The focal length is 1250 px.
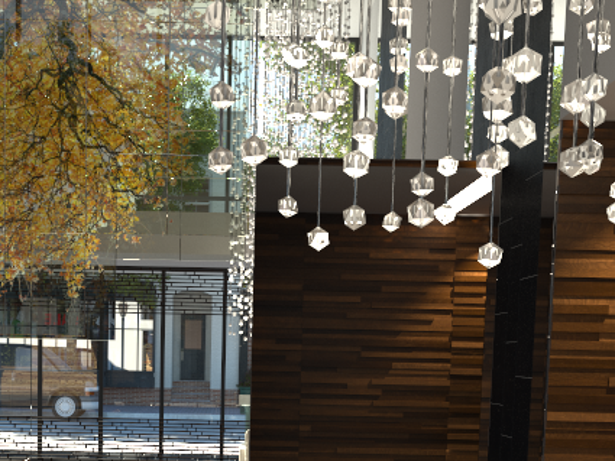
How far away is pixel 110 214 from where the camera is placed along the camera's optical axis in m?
7.07

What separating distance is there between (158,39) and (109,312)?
1748 millimetres

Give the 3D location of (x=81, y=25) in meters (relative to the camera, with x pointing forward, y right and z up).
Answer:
(7.16, -1.24, 1.09)

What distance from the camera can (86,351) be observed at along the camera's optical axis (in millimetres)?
7897

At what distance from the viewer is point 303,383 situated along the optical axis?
10.9 meters

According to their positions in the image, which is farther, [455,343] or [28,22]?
[455,343]

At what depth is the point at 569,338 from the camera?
670 cm

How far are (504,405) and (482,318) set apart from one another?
3.43 metres

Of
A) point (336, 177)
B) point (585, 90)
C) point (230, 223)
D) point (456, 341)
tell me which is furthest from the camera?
point (456, 341)

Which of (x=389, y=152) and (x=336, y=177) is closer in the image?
(x=389, y=152)

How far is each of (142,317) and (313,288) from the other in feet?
10.5

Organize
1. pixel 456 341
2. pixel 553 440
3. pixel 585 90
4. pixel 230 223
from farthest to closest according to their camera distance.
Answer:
pixel 456 341 > pixel 230 223 > pixel 553 440 > pixel 585 90

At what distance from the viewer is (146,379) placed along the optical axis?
7897 mm

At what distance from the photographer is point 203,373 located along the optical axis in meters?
7.92

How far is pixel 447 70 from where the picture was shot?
8.14ft

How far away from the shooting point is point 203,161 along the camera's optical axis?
713 cm

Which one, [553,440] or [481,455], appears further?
[481,455]

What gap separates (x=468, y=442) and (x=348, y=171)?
8.87m

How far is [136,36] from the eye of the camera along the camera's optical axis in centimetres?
717

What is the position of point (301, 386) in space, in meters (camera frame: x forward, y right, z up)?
(10.87, -0.04, -1.34)

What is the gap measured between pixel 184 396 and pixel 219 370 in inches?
10.9

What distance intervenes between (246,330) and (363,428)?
3193 millimetres

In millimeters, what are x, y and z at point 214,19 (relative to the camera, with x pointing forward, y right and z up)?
(1979, -141, 306)
